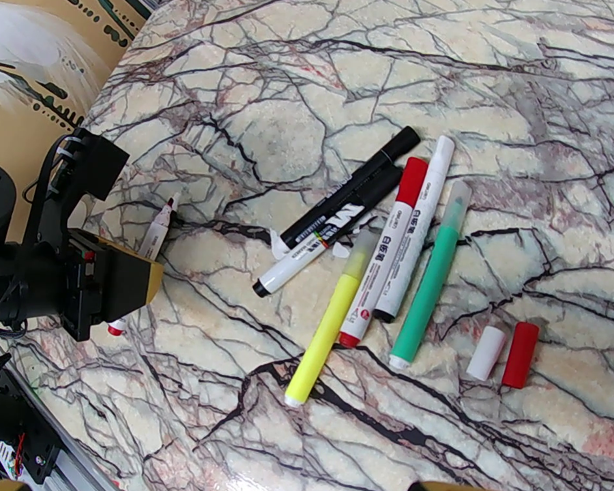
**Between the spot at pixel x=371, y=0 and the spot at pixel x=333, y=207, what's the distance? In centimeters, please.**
27.5 centimeters

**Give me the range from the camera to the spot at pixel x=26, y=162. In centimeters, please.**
65.0 centimeters

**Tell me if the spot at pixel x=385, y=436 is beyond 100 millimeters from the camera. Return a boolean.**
True

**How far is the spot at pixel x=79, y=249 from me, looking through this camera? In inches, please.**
11.0 inches

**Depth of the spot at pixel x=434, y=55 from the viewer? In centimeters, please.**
36.4 centimeters

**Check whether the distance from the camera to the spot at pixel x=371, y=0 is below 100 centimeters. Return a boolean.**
True

